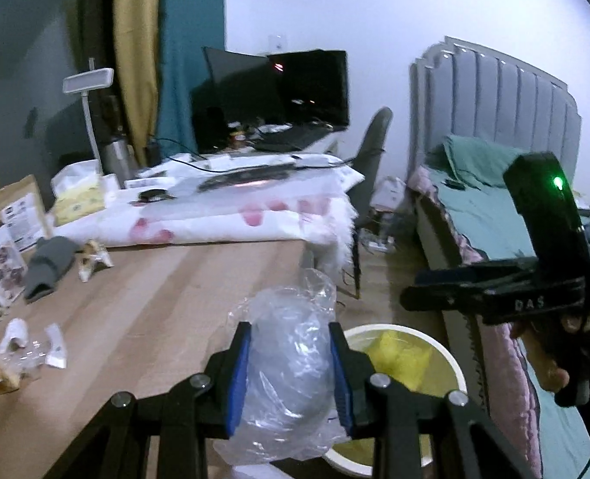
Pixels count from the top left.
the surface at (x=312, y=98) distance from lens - 130.5 cm
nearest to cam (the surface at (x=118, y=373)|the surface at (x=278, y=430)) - The surface at (x=278, y=430)
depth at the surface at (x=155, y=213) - 35.8 cm
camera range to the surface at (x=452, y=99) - 129.6 cm
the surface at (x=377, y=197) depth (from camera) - 167.8 cm
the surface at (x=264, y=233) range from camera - 34.8 cm
